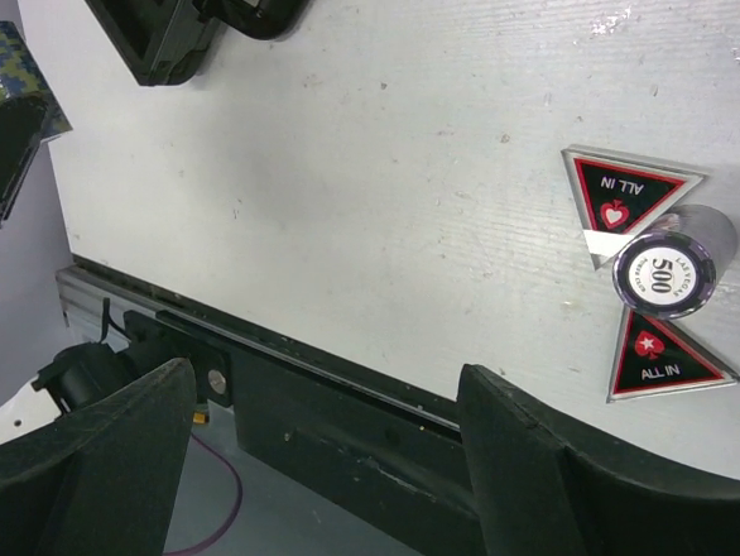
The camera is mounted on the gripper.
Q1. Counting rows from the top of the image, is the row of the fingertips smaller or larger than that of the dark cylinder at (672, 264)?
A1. Larger.

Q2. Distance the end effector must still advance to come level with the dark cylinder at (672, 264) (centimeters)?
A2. 7.9 cm.

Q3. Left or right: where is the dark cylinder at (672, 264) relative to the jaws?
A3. Right.

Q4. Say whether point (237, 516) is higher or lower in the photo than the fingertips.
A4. Lower.

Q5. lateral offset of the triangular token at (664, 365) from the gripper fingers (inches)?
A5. 7.4 in right.

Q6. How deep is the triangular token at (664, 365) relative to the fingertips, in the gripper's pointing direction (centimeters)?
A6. 8.6 cm.

